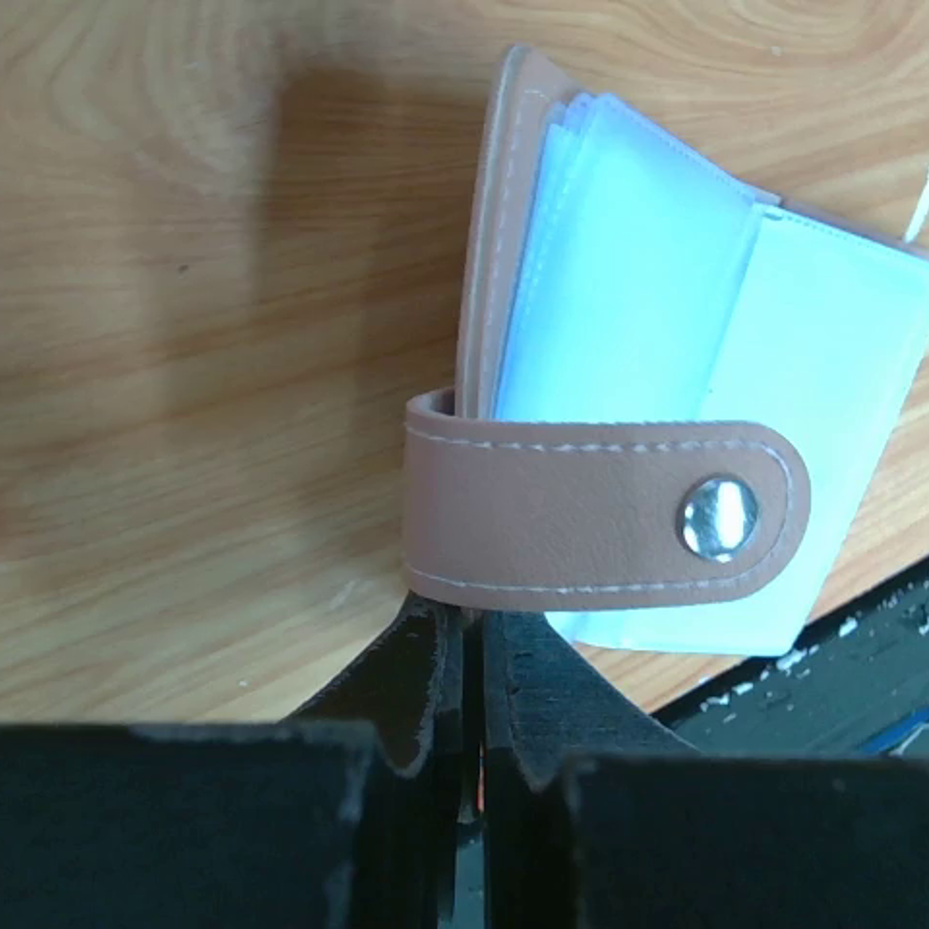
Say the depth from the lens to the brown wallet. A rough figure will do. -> Approx. 9 centimeters
